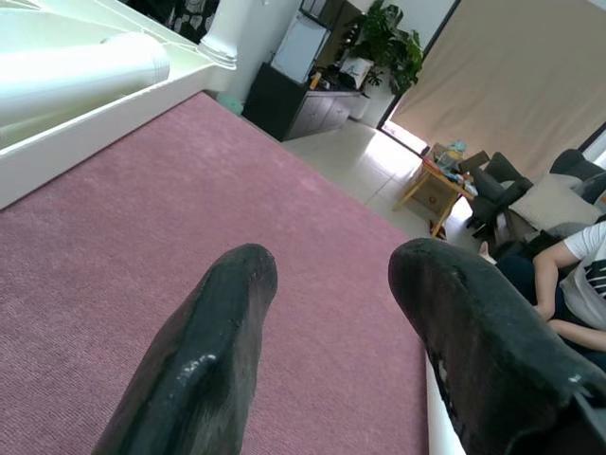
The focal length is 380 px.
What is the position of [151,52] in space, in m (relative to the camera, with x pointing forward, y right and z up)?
(0.364, -0.147, 0.164)

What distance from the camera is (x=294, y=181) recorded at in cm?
42.9

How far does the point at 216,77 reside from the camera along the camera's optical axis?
0.520 metres

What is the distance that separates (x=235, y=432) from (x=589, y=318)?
1.571 metres

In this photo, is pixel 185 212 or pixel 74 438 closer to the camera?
pixel 74 438

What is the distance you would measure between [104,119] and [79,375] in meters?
0.184

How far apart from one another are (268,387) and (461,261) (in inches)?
6.15

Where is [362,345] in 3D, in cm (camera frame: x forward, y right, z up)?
(26.5, 4.0, -8.5)

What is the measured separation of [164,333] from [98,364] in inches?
5.04

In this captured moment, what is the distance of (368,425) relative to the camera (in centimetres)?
21.3

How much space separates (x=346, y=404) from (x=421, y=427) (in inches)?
2.10

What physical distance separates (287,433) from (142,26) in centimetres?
54.6

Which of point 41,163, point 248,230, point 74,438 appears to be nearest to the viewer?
point 74,438

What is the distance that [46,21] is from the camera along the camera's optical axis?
34.7 centimetres

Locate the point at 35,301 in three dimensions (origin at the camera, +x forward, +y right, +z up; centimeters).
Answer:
(17.2, -12.2, -3.6)

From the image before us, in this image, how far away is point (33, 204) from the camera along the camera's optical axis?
21.4cm

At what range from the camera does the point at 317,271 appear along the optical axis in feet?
1.018

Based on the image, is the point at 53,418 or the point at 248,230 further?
the point at 248,230

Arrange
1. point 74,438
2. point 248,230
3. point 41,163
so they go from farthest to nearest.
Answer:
point 248,230, point 41,163, point 74,438

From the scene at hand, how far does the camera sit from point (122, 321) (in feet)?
0.611

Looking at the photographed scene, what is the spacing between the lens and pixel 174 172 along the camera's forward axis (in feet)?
1.042

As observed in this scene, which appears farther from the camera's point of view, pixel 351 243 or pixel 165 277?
pixel 351 243

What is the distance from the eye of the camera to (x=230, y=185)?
0.352 m
